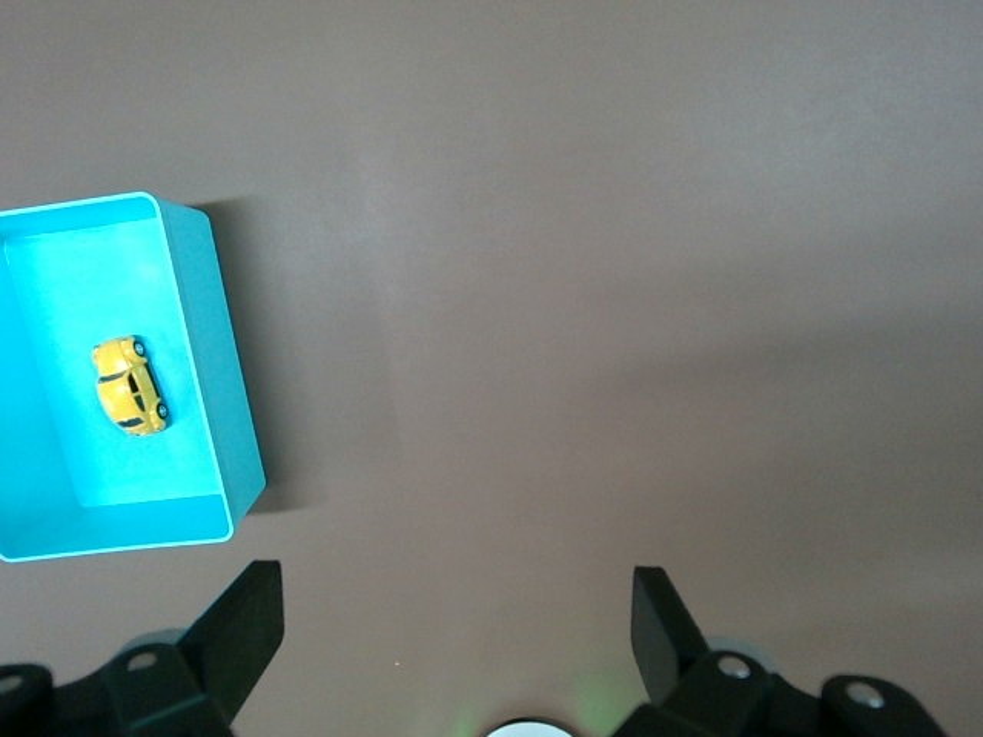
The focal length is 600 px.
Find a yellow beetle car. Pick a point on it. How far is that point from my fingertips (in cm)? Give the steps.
Where the fingertips would meet: pixel (459, 600), depth ~ 16.4 cm
Yellow beetle car: pixel (128, 390), depth ~ 59.9 cm
Ahead = object depth - fingertip depth = 59.9 - 16.4 = 43.5 cm
Right of the fingertips ~ -36.3 cm
Down from the fingertips ~ -4.6 cm
Straight-line distance = sqrt(ahead**2 + right**2 + down**2) = sqrt(43.5**2 + (-36.3)**2 + (-4.6)**2) = 56.8 cm
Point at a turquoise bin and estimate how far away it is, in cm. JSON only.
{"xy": [97, 269], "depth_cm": 61.0}
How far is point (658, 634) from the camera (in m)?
0.12
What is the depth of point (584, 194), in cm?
57.5
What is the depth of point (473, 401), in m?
0.62
